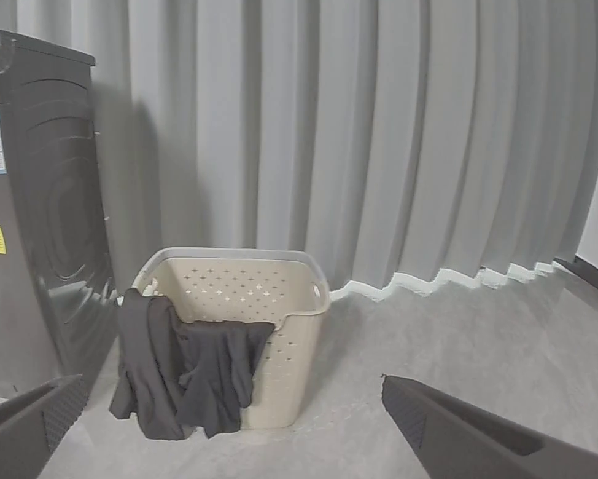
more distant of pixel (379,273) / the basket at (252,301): pixel (379,273)
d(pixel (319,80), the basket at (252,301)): 736 mm
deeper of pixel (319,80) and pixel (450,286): pixel (450,286)
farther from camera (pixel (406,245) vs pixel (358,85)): pixel (406,245)
